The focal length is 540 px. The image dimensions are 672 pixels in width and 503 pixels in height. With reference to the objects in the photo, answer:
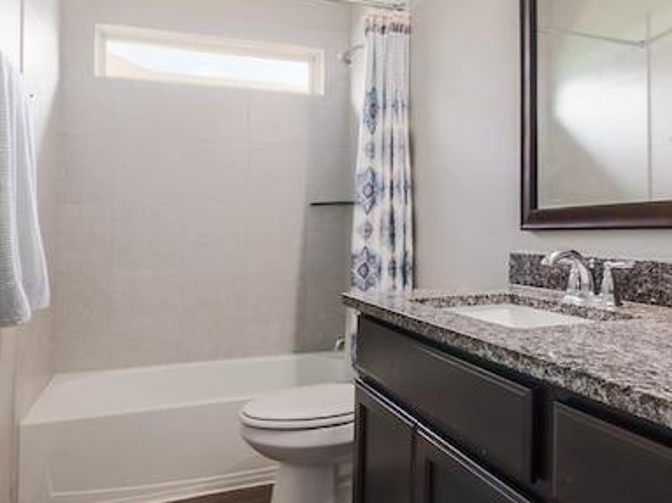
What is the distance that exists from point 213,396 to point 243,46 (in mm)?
1853

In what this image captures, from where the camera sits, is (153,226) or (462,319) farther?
(153,226)

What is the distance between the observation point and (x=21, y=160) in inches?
63.5

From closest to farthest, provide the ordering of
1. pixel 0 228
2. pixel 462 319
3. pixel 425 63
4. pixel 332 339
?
pixel 462 319 → pixel 0 228 → pixel 425 63 → pixel 332 339

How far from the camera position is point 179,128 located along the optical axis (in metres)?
2.81

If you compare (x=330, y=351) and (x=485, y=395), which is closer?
(x=485, y=395)

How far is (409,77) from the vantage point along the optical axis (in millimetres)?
2277

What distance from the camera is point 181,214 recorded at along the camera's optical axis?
2.84 m

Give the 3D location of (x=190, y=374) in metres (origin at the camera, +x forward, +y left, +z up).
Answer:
(2.86, 0.73, -0.61)

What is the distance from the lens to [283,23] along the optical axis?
2925mm

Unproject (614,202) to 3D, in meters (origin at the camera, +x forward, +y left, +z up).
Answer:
(1.35, -0.71, 0.13)

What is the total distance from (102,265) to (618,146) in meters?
2.35

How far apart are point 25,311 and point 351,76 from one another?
6.84 feet

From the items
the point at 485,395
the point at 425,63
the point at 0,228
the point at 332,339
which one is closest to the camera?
the point at 485,395

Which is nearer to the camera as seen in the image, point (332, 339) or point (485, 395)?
point (485, 395)

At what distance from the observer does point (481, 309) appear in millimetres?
1411

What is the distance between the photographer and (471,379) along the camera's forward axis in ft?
3.05

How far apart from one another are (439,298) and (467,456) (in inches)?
18.4

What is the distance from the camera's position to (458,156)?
1967 millimetres

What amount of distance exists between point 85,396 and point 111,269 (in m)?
0.59

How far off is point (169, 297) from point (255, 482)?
39.8 inches

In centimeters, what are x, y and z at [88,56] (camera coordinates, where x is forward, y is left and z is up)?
(267, 122, 96)

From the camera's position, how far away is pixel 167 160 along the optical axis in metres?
2.80
